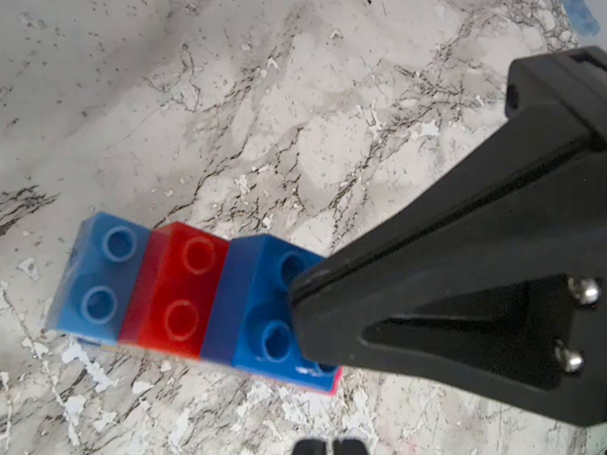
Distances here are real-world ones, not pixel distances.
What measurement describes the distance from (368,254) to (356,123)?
0.269 metres

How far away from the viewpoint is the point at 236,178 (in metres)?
0.313

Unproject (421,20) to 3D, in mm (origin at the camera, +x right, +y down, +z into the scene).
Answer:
(100, -164, 425)

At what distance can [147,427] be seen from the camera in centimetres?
27.1

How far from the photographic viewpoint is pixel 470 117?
1.455ft

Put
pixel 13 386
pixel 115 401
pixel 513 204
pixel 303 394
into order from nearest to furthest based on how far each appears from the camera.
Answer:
pixel 513 204 < pixel 13 386 < pixel 115 401 < pixel 303 394

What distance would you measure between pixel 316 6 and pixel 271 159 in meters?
0.118

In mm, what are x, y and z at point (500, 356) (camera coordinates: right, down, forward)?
(44, 26, 121)

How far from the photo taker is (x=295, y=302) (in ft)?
0.401

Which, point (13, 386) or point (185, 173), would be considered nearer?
point (13, 386)

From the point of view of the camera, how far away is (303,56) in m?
0.351

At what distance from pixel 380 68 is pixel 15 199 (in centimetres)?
25.8

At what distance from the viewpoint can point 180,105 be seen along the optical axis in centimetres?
29.9

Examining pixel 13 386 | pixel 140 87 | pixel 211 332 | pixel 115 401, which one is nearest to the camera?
pixel 211 332

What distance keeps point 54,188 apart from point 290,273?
169 millimetres

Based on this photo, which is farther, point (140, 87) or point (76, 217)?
point (140, 87)

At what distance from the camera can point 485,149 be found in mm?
112

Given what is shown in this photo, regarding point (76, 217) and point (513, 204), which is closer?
point (513, 204)

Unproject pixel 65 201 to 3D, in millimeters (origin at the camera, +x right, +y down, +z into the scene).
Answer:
(-114, -13, 261)

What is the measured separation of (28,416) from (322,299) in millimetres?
187

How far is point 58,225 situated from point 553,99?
0.225m

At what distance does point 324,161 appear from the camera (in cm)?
35.1

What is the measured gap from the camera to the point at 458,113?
43.5 centimetres
